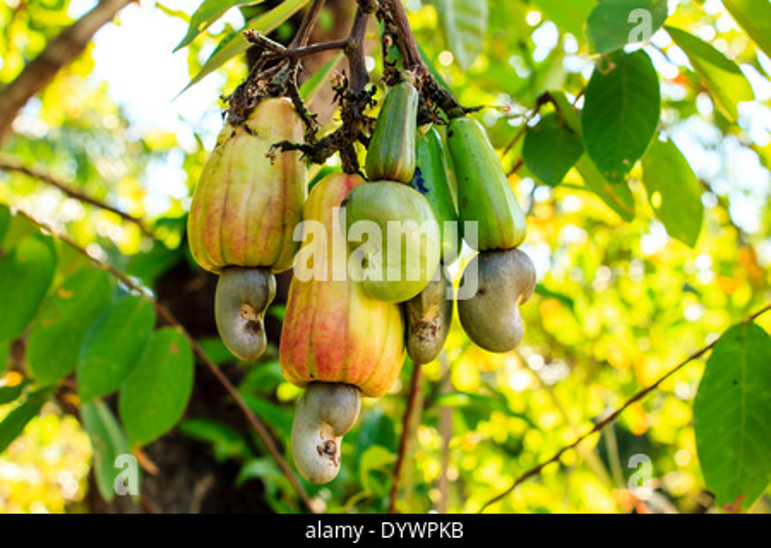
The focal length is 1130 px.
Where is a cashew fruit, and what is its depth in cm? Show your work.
Location: (249, 218)
Endpoints: (235, 355), (266, 98)
Apparent size = √((266 − 235)² + (355 − 98)²) = 259 px
Physical size ≈ 10.0 cm
Depth = focal length × physical size ÷ apparent size = 1130 × 10.0 ÷ 259 = 43.6 cm
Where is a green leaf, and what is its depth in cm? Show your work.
Location: (621, 112)
Endpoints: (609, 180), (629, 53)
Apparent size = √((629 − 609)² + (180 − 53)²) = 129 px
Physical size ≈ 5.9 cm
Depth = focal length × physical size ÷ apparent size = 1130 × 5.9 ÷ 129 = 51.7 cm
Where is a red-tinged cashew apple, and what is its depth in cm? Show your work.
Location: (334, 334)
Endpoints: (331, 478), (334, 173)
Apparent size = √((334 − 331)² + (478 − 173)²) = 305 px
Physical size ≈ 11.1 cm
Depth = focal length × physical size ÷ apparent size = 1130 × 11.1 ÷ 305 = 41.1 cm
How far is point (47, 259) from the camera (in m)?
0.67
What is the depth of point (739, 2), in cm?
48.2
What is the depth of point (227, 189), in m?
0.43
